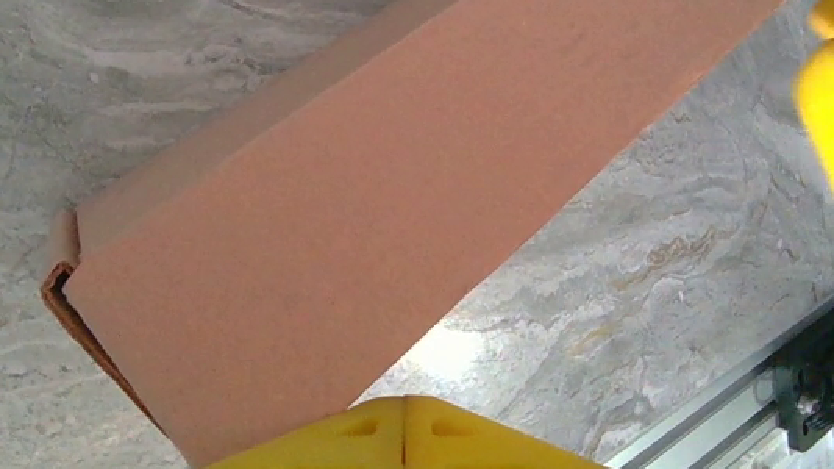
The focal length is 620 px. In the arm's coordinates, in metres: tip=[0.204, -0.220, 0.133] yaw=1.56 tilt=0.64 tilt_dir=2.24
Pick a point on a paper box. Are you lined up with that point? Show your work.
Paper box: pixel (416, 185)
Spot straight below the gripper: (214, 290)
Error right in the picture ≈ 0.006 m
Error up in the picture ≈ 0.037 m
Picture right, in the arm's axes = (cos(yaw), sin(yaw)) = (cos(1.56), sin(1.56)) = (0.011, 1.000)
Picture up, in the arm's axes = (-sin(yaw), cos(yaw)) = (-1.000, 0.011)
Move = error right × picture right + error up × picture up = 0.006 × (0.011, 1.000) + 0.037 × (-1.000, 0.011) = (-0.037, 0.006) m
Goal = tip + move = (0.204, -0.220) + (-0.037, 0.006) = (0.167, -0.214) m
Distance to move = √((-0.037)² + 0.006²) = 0.037 m
Lined up (within 0.02 m)? 0.037 ≥ 0.02, so no
